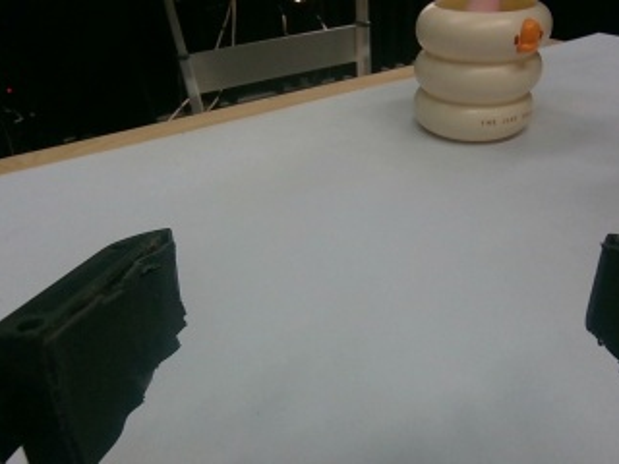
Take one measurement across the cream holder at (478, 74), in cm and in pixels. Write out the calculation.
Actual size ≈ 9.7 cm
Edges: (414, 71), (540, 71)
Size in the image = 540 - 414 = 126 px
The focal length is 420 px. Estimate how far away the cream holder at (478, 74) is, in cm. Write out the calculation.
Depth = focal length × actual size / size in the image = 420 × 9.7 / 126 = 32.3 cm
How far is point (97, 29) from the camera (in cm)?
143.9
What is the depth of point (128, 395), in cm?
7.2
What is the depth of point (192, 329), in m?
0.207
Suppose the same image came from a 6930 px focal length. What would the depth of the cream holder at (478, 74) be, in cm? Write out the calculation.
Depth = focal length × actual size / size in the image = 6930 × 9.7 / 126 = 533.5 cm
